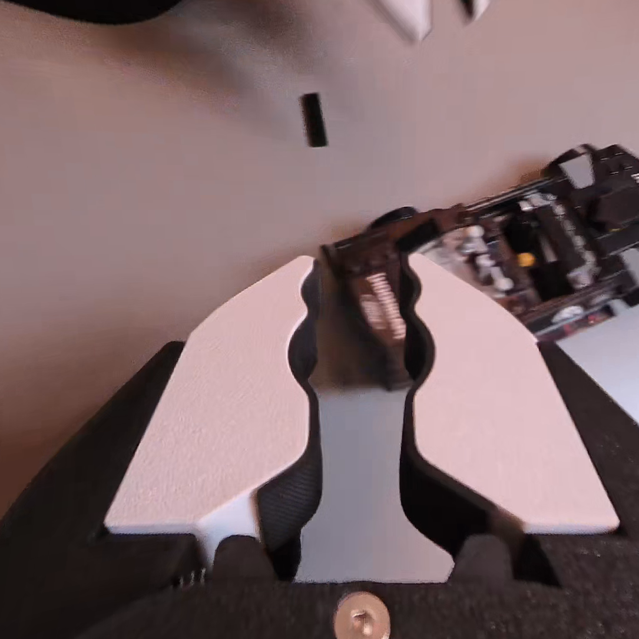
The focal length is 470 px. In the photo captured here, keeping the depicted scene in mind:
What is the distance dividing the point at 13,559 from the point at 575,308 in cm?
19.1

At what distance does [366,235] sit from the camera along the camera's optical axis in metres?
0.194

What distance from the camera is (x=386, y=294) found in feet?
0.612

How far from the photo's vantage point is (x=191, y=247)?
0.735ft

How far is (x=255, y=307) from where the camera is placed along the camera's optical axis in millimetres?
106

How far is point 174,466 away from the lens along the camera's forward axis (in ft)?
0.243

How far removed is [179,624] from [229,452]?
25 mm

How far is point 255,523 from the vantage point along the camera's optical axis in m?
0.071

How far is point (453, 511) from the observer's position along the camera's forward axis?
2.70 inches

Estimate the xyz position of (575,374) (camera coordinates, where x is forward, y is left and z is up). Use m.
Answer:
(0.084, -0.047, -0.010)

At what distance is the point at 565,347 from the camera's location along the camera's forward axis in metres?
0.207

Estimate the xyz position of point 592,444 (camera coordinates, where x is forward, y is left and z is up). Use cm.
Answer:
(7.1, -4.3, -1.9)

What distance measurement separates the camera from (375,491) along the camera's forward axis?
19.2 centimetres

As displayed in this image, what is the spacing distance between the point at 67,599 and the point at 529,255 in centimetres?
18.7

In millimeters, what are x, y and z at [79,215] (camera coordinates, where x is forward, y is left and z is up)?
(229, 110, 50)
